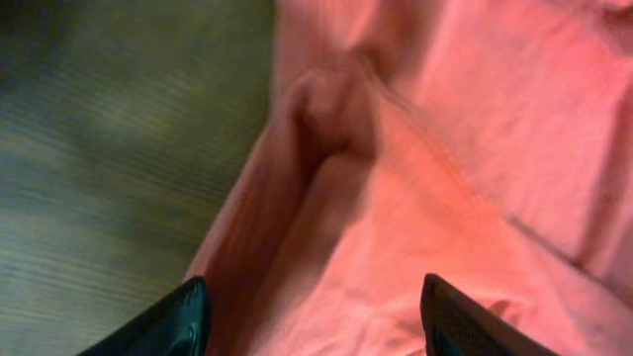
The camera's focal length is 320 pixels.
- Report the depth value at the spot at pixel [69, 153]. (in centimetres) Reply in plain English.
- The scene depth at the spot at pixel [69, 153] is 10.4 cm.
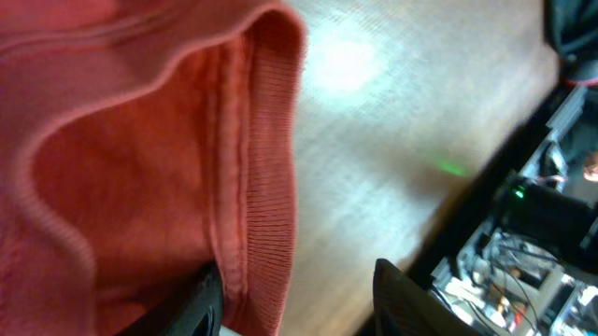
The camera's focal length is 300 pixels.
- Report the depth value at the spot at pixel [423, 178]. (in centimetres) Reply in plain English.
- The scene depth at the spot at pixel [423, 178] is 26.3 cm.
